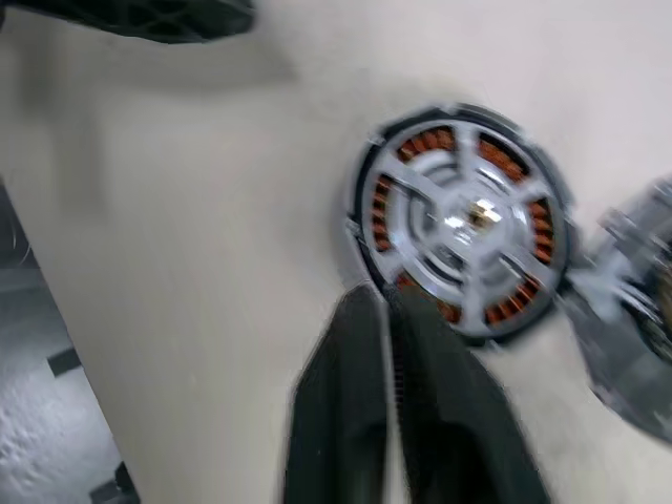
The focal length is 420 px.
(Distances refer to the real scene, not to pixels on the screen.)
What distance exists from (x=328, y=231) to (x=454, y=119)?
63mm

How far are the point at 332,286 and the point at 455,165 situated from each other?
64 mm

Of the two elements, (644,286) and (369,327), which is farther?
(644,286)

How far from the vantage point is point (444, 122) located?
6.13 inches

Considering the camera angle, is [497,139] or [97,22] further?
[497,139]

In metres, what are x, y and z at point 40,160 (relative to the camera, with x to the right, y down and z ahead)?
(-0.103, -0.033, 0.146)

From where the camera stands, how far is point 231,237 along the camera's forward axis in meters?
0.15

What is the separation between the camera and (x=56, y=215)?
14.4cm

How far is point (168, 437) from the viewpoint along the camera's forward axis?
0.14m

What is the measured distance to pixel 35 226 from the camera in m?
0.14

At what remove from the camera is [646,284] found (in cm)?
12.3

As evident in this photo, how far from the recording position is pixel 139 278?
0.14 m

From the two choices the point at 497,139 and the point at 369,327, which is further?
the point at 497,139

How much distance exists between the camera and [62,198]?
145mm

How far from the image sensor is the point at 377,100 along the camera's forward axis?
7.11 inches

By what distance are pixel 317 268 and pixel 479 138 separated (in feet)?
0.26

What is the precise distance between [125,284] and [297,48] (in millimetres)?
117

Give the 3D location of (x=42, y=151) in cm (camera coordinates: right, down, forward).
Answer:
(-10.3, -3.6, 14.7)

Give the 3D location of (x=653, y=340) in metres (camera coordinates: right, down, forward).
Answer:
(0.090, 0.025, 0.117)

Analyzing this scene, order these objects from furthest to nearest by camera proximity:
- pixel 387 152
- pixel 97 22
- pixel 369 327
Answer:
pixel 387 152 > pixel 97 22 > pixel 369 327

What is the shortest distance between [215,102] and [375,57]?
74 millimetres

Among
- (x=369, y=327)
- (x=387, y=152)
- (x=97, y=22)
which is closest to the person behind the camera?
(x=369, y=327)

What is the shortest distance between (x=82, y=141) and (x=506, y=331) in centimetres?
16.7
